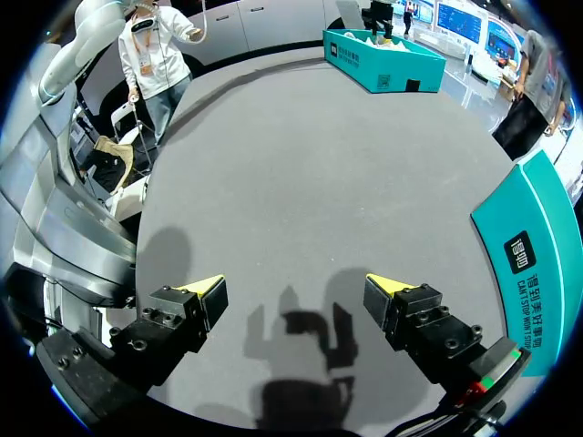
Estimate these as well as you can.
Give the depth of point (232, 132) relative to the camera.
40.5 centimetres or so.
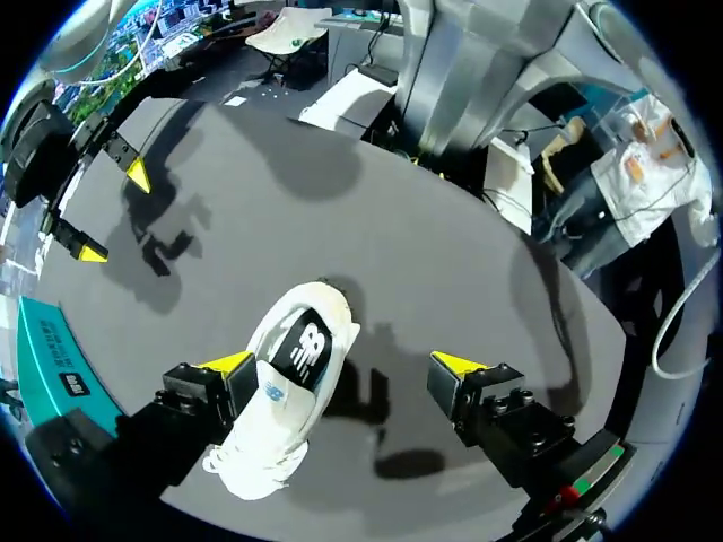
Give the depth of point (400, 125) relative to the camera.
67.1 centimetres or so.
